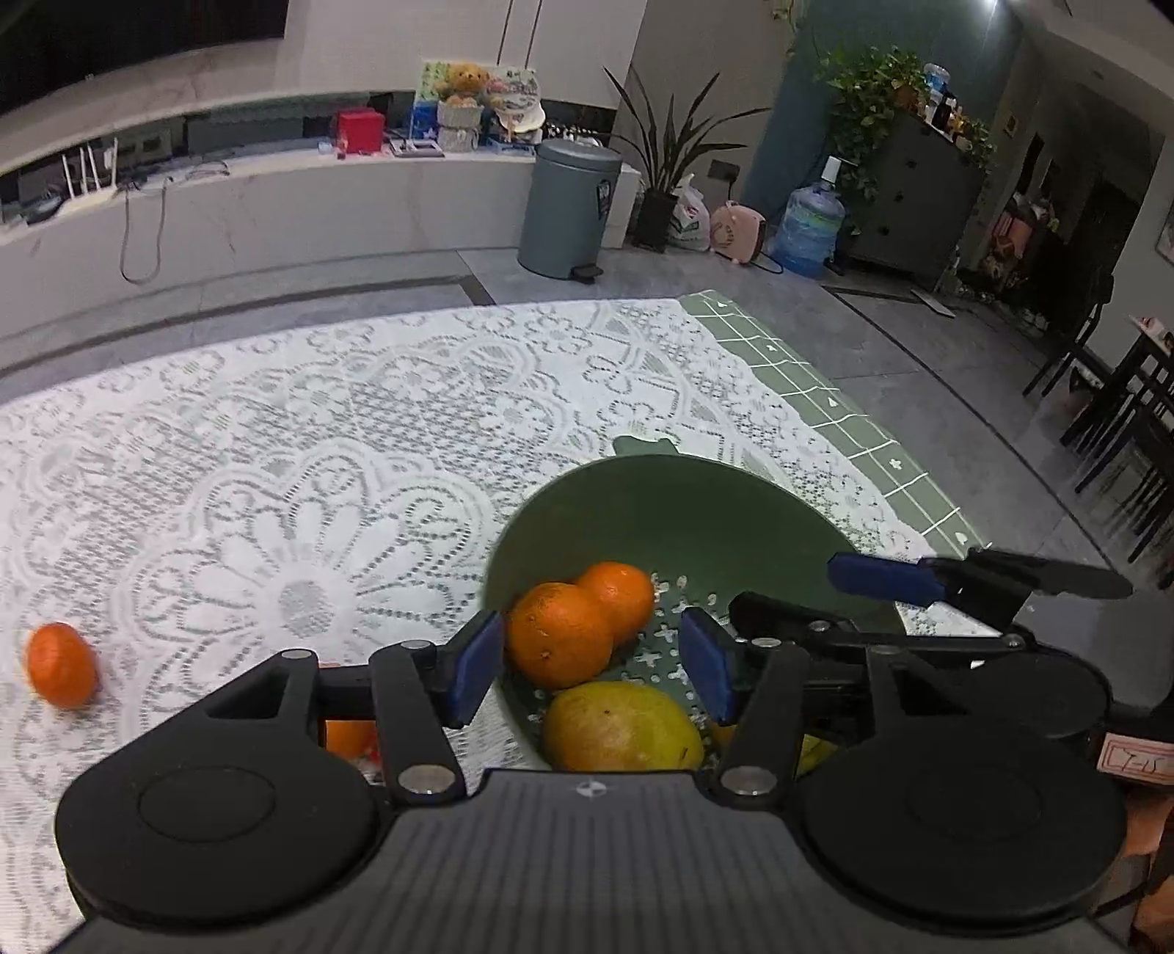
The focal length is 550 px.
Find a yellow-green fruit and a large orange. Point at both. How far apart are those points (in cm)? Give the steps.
Yellow-green fruit: at (596, 726), depth ≈ 19.5 cm
Large orange: at (625, 591), depth ≈ 25.5 cm
Difference in the image plane ≈ 4.5 cm
Depth difference = 25.5 − 19.5 = 6.0 cm
Total distance = √(difference in the image plane² + depth difference²) = √(4.5² + 6.0²) = 7.5 cm
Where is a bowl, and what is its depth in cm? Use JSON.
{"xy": [715, 531], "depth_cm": 29.7}
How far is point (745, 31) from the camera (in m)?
1.55
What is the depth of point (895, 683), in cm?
7.9
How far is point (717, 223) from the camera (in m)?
2.01
